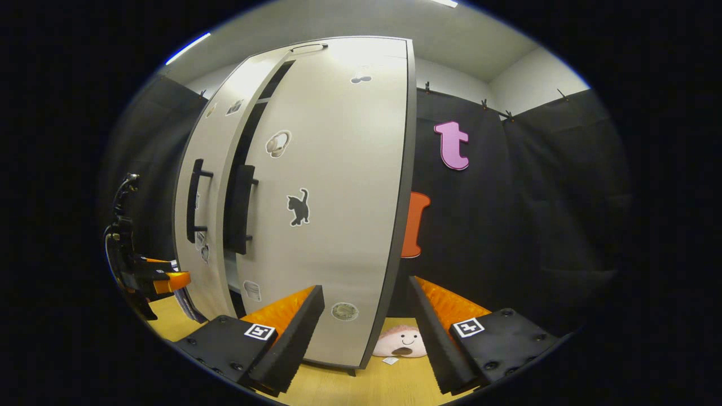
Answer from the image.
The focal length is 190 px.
**Question:** how far away is point x=264, y=111 from the camera in this shot
**Answer:** Around 25.2 centimeters

**Question:** Distance between point x=445, y=213 and point x=434, y=274 please
**Answer:** Around 32.6 centimeters

**Question:** Give me the range from the camera to point x=430, y=85.
**Answer:** Around 82.4 centimeters

**Question:** Please determine whether point x=445, y=213 is closer to the camera than point x=373, y=110. Write 1 for yes and 0 for no.
**Answer:** 0

